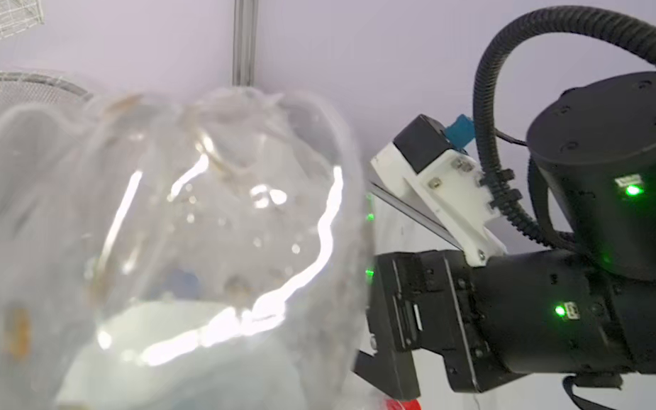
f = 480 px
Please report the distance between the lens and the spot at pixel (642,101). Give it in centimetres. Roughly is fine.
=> approx. 23 centimetres
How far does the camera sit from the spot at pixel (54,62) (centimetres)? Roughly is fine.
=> approx. 61 centimetres
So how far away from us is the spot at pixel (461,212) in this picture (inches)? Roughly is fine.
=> approx. 13 inches
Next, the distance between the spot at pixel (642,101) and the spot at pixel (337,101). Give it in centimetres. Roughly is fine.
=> approx. 64 centimetres
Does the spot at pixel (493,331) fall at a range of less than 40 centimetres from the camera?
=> yes
